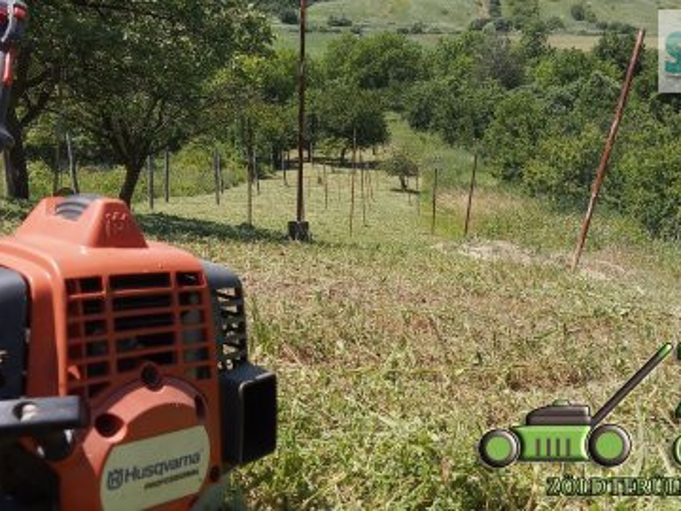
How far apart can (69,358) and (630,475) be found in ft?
6.41

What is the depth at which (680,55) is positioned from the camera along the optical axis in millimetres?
32858

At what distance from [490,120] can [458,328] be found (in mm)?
45527

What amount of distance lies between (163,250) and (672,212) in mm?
26734

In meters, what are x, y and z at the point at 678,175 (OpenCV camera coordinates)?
(10.06, -2.40, 25.76)

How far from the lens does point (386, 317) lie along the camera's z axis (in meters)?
5.14

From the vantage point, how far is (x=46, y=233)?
6.39ft

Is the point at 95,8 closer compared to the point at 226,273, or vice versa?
the point at 226,273

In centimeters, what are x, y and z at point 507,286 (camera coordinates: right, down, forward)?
(139, 26, 726)

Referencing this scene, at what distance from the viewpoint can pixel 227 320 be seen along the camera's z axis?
217 centimetres

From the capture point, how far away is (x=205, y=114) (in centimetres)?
1754

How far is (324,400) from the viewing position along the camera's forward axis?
3478 mm

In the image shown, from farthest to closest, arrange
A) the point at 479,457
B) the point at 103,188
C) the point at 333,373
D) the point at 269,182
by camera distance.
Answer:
the point at 269,182 → the point at 103,188 → the point at 333,373 → the point at 479,457

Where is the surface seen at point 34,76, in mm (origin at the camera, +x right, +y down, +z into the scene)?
(-5199, -3053, 15524)

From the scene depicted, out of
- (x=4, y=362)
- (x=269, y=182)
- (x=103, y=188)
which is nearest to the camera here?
(x=4, y=362)

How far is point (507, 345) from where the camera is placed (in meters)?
4.64

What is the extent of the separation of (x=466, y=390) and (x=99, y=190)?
79.8 feet

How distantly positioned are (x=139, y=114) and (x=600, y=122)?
1145 inches

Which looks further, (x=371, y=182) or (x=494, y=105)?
(x=494, y=105)

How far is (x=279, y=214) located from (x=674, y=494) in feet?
61.9

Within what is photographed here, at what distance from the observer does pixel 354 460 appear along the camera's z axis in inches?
113

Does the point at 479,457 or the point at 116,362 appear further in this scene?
the point at 479,457

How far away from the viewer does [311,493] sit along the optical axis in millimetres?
2787
